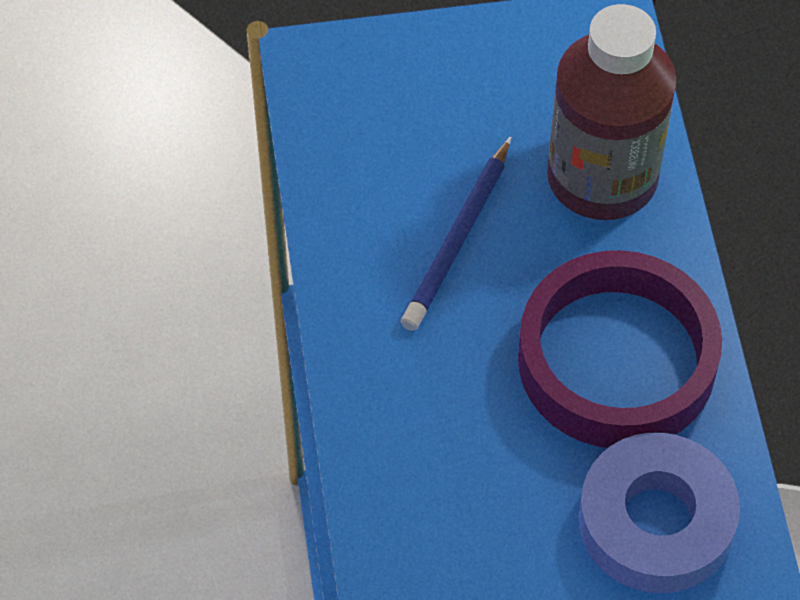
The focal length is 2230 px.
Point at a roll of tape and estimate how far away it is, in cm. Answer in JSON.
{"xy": [637, 282], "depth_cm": 106.9}
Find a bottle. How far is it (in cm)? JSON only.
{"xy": [611, 116], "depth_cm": 103.0}
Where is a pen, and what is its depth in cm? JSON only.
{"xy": [455, 239], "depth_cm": 108.5}
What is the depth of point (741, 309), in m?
2.565
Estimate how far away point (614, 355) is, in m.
1.062
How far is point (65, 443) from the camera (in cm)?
163.0
